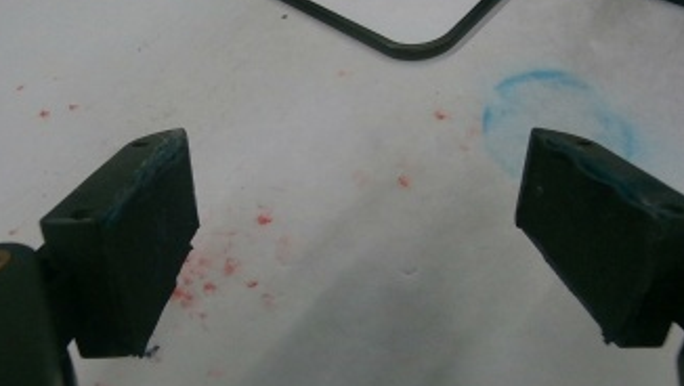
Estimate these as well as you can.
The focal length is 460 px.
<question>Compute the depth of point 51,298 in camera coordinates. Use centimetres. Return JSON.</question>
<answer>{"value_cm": 6.7}</answer>
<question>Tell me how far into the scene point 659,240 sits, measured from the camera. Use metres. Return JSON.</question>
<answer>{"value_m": 0.070}</answer>
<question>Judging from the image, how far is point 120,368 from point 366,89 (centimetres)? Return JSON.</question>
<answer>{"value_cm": 11.9}</answer>
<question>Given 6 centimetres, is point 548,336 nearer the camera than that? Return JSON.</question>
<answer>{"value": false}</answer>
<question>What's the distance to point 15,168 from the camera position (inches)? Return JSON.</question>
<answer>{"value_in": 6.6}</answer>
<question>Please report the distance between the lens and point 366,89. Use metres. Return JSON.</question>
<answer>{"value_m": 0.166}</answer>
